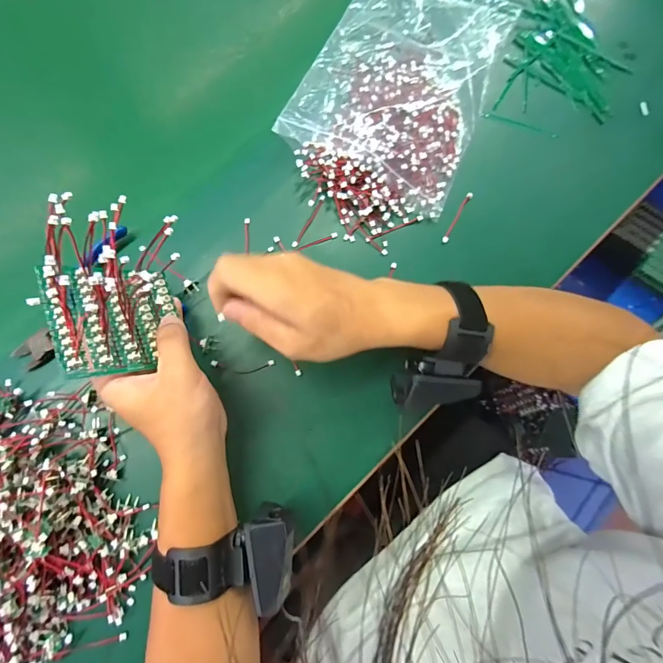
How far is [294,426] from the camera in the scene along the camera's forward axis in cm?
34.6

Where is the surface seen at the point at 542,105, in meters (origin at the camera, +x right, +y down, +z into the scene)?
(0.211, -0.226, 0.399)

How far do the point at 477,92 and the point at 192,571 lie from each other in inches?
19.00

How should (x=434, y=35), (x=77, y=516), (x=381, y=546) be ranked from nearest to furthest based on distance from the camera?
(x=77, y=516)
(x=434, y=35)
(x=381, y=546)

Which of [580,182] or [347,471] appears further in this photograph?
[580,182]

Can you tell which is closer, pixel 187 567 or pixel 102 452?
pixel 187 567

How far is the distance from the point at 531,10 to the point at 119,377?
538 millimetres

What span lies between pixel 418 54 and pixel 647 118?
0.24m

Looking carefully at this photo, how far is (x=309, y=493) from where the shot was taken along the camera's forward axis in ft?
1.10

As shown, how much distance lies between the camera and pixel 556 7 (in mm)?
425

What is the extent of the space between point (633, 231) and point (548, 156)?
466 mm

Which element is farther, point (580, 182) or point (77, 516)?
point (580, 182)

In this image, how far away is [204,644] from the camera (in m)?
0.27

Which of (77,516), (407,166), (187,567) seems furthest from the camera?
(407,166)

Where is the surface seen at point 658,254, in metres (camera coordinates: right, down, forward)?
(0.584, -0.137, 0.720)

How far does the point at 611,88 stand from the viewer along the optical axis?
405 millimetres

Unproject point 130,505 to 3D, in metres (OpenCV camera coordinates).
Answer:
(-0.167, 0.144, 0.310)

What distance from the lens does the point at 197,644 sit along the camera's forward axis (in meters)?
0.26

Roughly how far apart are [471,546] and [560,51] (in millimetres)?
534

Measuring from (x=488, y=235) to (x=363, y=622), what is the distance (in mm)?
442

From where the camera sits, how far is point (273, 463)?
33.4 cm

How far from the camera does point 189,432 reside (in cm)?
25.3

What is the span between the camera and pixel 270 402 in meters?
0.34
